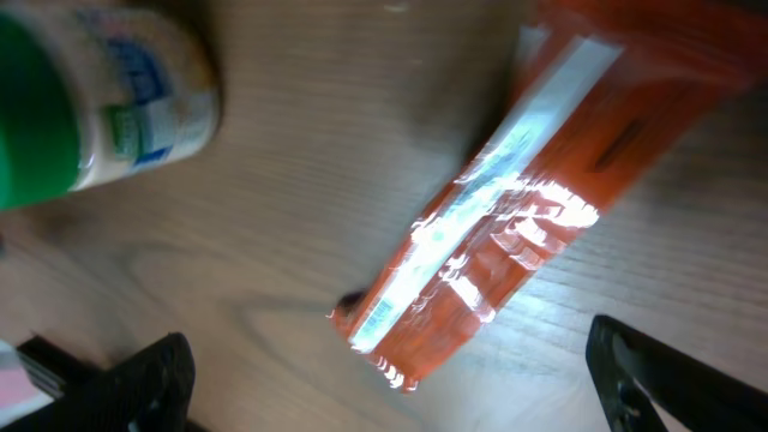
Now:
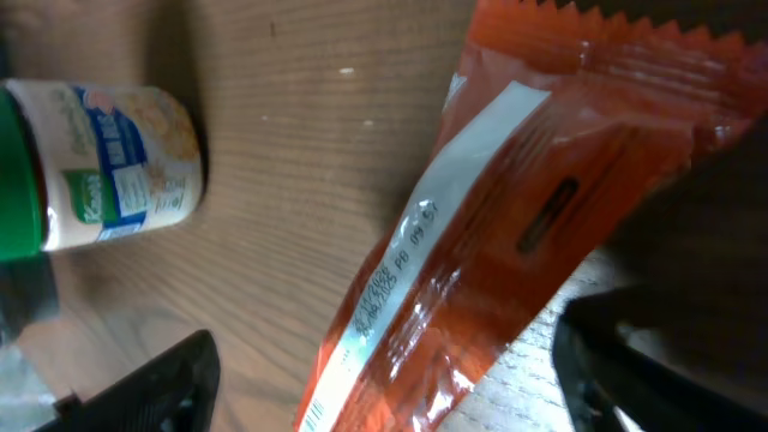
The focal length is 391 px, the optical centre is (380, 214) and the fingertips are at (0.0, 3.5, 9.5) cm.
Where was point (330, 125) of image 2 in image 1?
[370, 60]
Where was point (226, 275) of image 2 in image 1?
[242, 204]
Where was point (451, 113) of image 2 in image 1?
[535, 65]
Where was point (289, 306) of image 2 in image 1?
[315, 229]
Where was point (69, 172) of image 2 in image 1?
[106, 107]
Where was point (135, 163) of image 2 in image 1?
[162, 97]
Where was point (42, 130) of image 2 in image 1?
[75, 63]
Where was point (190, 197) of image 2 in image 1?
[207, 129]
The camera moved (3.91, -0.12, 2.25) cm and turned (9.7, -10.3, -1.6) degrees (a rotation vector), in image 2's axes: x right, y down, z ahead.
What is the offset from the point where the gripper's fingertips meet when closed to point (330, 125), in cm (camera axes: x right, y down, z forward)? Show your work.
Same point in image 1: (370, 60)
Lens distortion: small
With the camera's turn undone = (370, 60) rotated by (-9.7, 10.3, 1.6) degrees = (443, 132)
Shift in x = 443 - 330 = 113 px
Pixels from centre = 443 - 380 = 63 px
Depth = (focal length * move right - pixels from centre * move ahead) / shift = (391 * 3.91 - 63 * 2.25) / 113 = (1528.81 - 141.75) / 113 = 1387.06 / 113 = 12.3 cm
Right of the camera = (x - centre x) * depth / focal length = (330 - 380) * 12.3 / 391 = -1.6 cm
Down from the camera = (y - centre y) * depth / focal length = (125 - 214) * 12.3 / 391 = -2.8 cm
Offset = (right, down, depth) - fingertips = (-1.6, -2.8, 12.3) - (0.0, 3.5, 9.5) = (-1.6, -6.3, 2.8) cm
Between the fingers? no
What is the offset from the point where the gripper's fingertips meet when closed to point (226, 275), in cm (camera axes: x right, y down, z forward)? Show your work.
Same point in image 1: (242, 204)
Lens distortion: small
With the camera's turn undone = (242, 204) rotated by (-9.7, 10.3, 1.6) degrees = (316, 267)
Shift in x = 316 - 226 = 90 px
Pixels from centre = 316 - 380 = -64 px
Depth = (focal length * move right - pixels from centre * move ahead) / shift = (391 * 3.91 - (-64) * 2.25) / 90 = (1528.81 - (-144)) / 90 = 1672.81 / 90 = 18.6 cm
Right of the camera = (x - centre x) * depth / focal length = (226 - 380) * 18.6 / 391 = -7.3 cm
Down from the camera = (y - centre y) * depth / focal length = (275 - 214) * 18.6 / 391 = 2.9 cm
Offset = (right, down, depth) - fingertips = (-7.3, 2.9, 18.6) - (0.0, 3.5, 9.5) = (-7.3, -0.6, 9.1) cm
Between the fingers? no
